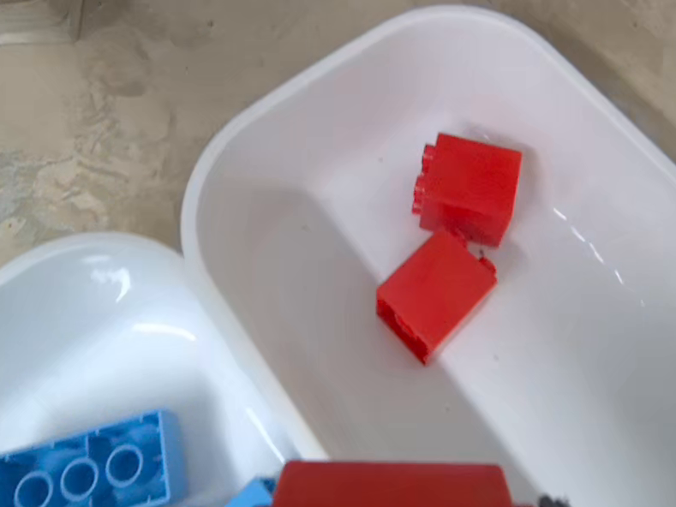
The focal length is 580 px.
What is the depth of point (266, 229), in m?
0.260
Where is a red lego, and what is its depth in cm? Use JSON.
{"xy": [464, 197], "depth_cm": 24.5}
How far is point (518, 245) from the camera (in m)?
0.269
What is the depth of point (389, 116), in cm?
27.5
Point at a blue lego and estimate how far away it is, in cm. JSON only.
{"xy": [99, 475], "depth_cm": 21.5}
